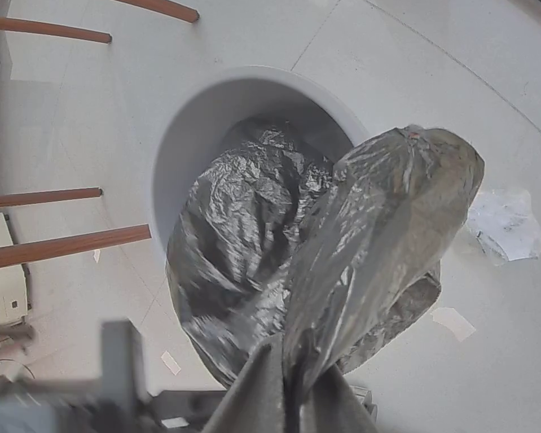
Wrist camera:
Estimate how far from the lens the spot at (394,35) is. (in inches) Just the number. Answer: 11.8
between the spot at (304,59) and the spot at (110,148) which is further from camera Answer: spot at (110,148)
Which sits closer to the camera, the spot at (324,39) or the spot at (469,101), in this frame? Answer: spot at (469,101)
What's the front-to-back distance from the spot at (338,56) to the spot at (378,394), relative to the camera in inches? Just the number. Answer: 3.5
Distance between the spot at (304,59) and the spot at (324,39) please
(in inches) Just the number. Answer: 1.6
